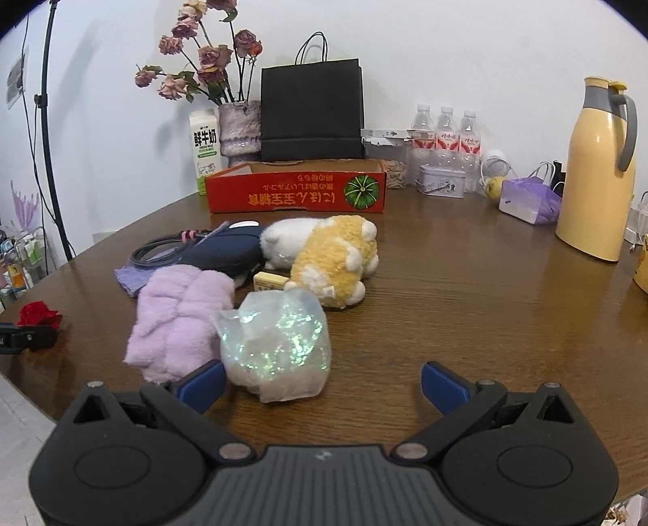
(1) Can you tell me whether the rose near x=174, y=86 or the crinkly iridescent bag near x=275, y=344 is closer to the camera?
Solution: the crinkly iridescent bag
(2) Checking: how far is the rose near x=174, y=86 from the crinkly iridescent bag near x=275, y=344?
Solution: 729 mm
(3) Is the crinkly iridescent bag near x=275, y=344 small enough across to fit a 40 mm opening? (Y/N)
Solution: N
